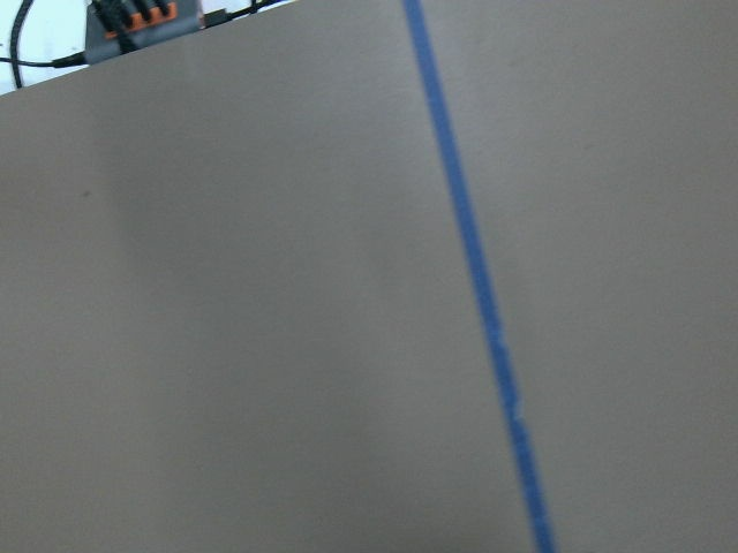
How far from the camera would you say the surface at x=400, y=149 is? Report lengths in meters.

0.306 metres or so.

Based on this photo, what's the distance between the surface at x=92, y=131 and the surface at x=514, y=322? Report lengths in meters.

I'd say 0.275 metres.

Estimate the camera's range to the surface at x=92, y=131. Report lengths in meters.

Its depth is about 0.325 metres.

Give the depth of the surface at x=38, y=263 relative to the camera. Report lengths in meters.

Maybe 0.320 metres.

Given 0.13 metres, is the surface at x=468, y=479 nearer the camera than that?

no

please estimate depth for the surface at x=526, y=445
Report lengths in meters.

It's roughly 0.283 metres from the lens.

Does the surface at x=205, y=101 lie beyond 0.21 metres of the camera?

yes

Camera-to-surface at x=514, y=322 range? Report lengths in meters.

Approximately 0.290 metres.

